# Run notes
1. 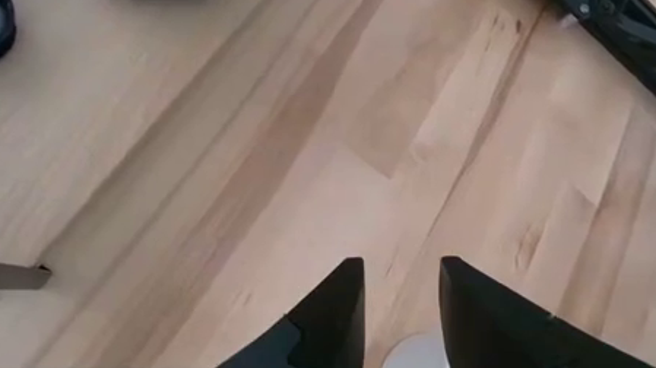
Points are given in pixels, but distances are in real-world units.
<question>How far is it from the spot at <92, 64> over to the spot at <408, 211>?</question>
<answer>Around 218 millimetres</answer>
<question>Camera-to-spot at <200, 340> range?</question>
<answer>Around 280 millimetres</answer>
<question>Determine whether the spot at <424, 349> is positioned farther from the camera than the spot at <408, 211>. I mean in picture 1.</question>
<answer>No</answer>
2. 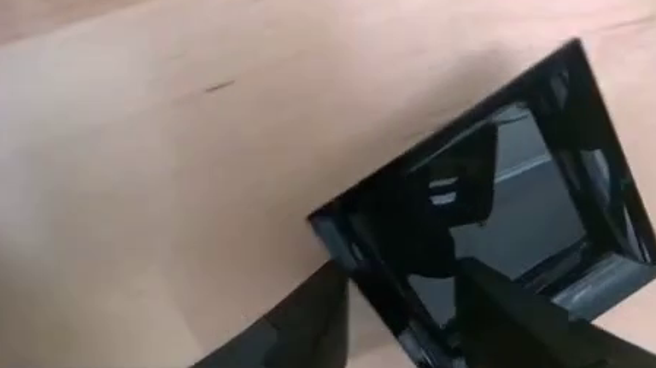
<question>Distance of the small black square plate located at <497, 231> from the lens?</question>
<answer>Around 99 millimetres</answer>
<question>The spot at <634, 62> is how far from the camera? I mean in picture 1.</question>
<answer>Around 462 millimetres</answer>
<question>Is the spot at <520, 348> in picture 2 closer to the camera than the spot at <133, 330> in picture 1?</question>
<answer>Yes</answer>
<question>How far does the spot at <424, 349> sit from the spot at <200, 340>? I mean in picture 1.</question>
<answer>Around 136 millimetres</answer>
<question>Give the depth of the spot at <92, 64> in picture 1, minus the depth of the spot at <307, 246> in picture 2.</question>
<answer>141 millimetres</answer>
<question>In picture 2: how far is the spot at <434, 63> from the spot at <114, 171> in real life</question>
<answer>Around 71 millimetres</answer>
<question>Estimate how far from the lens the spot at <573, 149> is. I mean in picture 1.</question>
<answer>Around 419 millimetres</answer>
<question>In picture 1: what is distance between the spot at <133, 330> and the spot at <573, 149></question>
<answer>Around 384 millimetres</answer>
